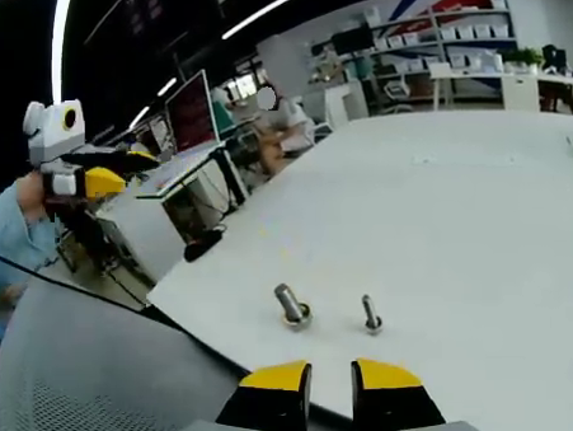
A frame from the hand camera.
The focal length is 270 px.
The distance from the camera to pixel (348, 17) is 4.475 m.
The distance from the camera to pixel (380, 43) is 4.561 m.
The distance from the camera to pixel (201, 174) is 2.546 m.
The distance from the camera to pixel (427, 335) is 0.245 m.
The distance from the camera to pixel (188, 337) is 0.410 m.
The distance from the camera to pixel (177, 183) is 0.714 m.
In camera coordinates, pixel (418, 272) has a depth of 0.329 m.
